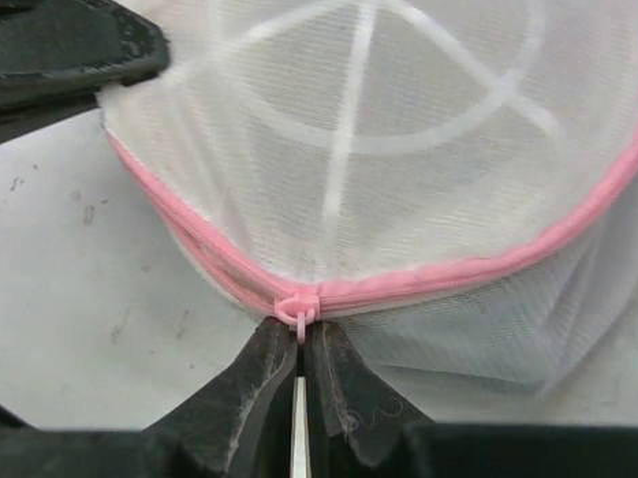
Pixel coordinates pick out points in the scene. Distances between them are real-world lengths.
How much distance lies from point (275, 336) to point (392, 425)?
1.99 inches

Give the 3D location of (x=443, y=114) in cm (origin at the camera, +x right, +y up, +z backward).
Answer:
(3.2, 3.2, -15.4)

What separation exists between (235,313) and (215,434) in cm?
20.5

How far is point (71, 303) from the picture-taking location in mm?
308

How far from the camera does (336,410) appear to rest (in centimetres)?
8.7

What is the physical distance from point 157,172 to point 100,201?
0.600 feet

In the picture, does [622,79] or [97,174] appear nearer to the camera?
[622,79]

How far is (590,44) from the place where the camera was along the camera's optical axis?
0.520 ft

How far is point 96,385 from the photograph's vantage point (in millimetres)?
288

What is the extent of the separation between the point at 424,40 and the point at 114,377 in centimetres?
21.7

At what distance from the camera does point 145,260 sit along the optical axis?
303mm

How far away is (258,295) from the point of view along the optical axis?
5.74 inches

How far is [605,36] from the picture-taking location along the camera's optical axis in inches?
6.26

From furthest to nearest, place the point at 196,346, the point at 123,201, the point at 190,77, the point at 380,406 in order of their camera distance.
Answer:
the point at 123,201 → the point at 196,346 → the point at 190,77 → the point at 380,406

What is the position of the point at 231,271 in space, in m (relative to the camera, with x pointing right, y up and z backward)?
(-0.022, -0.008, -0.148)

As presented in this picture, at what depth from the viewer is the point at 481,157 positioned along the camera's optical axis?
15.1cm

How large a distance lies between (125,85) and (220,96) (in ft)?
0.095

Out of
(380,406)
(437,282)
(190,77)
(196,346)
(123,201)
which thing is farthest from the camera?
(123,201)

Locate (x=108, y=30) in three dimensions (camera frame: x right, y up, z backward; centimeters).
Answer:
(-5.8, 5.7, -16.3)

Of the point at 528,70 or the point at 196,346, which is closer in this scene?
the point at 528,70

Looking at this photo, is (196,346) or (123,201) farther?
(123,201)

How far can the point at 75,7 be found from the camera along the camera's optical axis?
162 millimetres
